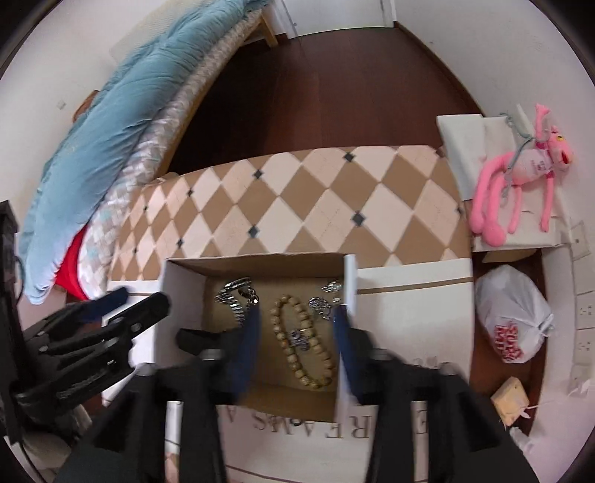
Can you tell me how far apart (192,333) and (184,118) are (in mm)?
643

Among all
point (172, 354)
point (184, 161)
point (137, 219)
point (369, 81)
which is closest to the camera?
point (172, 354)

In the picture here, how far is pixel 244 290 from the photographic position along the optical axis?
0.802 ft

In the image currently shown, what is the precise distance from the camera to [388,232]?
0.722 feet

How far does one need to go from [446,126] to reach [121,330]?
789 millimetres

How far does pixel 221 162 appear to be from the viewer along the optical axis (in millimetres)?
996

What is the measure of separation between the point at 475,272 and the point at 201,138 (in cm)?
142.8

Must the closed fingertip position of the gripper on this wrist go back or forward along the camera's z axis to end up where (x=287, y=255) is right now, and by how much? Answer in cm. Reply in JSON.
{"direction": "forward", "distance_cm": 3.9}

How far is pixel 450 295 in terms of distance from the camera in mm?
182

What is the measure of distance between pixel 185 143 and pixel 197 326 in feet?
4.315

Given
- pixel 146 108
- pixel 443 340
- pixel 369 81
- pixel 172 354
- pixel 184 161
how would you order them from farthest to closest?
pixel 184 161
pixel 369 81
pixel 146 108
pixel 172 354
pixel 443 340

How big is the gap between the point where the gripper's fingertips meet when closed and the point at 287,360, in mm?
107

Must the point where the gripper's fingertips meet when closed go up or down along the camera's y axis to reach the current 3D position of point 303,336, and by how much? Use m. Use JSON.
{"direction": "down", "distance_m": 0.044}

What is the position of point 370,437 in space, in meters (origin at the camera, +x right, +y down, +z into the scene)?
(0.074, 0.182, 0.161)

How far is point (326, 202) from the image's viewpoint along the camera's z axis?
0.251 metres

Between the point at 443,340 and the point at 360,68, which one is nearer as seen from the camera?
the point at 443,340

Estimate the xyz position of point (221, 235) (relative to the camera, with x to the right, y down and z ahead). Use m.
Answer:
(-0.094, -0.022, 0.281)

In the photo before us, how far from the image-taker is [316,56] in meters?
1.134

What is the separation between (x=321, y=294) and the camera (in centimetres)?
22.0

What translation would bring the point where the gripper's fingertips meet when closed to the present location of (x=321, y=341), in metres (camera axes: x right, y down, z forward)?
(0.024, 0.048, 0.076)

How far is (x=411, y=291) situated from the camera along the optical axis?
0.197 m

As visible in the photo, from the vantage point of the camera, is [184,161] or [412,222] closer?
[412,222]

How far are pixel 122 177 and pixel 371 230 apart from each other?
56.3 centimetres

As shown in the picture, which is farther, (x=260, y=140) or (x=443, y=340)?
(x=260, y=140)

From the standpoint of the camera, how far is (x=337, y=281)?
0.715 feet

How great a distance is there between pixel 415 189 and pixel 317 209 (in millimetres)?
116

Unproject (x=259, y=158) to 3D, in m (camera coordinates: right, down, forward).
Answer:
(-0.051, -0.133, 0.302)
